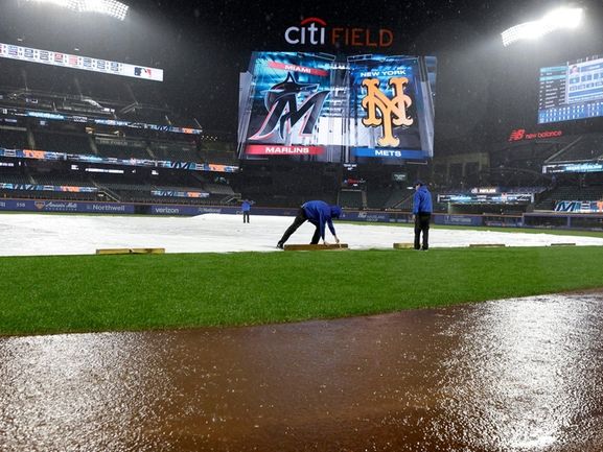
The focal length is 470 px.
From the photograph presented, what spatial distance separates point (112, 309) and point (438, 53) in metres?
56.4

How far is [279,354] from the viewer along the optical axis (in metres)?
3.68

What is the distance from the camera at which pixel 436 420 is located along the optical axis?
2.48 m

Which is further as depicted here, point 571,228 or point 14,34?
point 14,34

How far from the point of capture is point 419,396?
2826mm

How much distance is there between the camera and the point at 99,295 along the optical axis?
5751 mm

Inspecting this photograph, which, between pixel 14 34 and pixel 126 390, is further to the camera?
pixel 14 34

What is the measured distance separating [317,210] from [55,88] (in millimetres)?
53501

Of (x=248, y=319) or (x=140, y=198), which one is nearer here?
(x=248, y=319)

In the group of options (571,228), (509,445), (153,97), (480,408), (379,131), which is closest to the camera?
(509,445)

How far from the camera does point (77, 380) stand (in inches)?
122

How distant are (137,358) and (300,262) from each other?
6.13 metres

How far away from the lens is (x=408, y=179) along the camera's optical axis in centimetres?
6108

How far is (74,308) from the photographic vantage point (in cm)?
507

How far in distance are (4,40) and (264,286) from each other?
5820 cm

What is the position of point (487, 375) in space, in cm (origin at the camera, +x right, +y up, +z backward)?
(131, -105, -322)

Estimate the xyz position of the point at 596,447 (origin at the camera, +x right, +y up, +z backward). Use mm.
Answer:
(1407, -1059, -2155)

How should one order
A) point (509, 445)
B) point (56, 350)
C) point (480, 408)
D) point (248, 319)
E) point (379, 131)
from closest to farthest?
point (509, 445) → point (480, 408) → point (56, 350) → point (248, 319) → point (379, 131)

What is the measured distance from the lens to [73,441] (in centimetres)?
227

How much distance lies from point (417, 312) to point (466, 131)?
57.7 meters

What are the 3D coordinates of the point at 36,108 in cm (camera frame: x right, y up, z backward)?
(-2749, 1229, -5117)

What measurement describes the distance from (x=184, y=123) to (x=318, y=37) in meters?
19.6

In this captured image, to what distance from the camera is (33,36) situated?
53437 mm
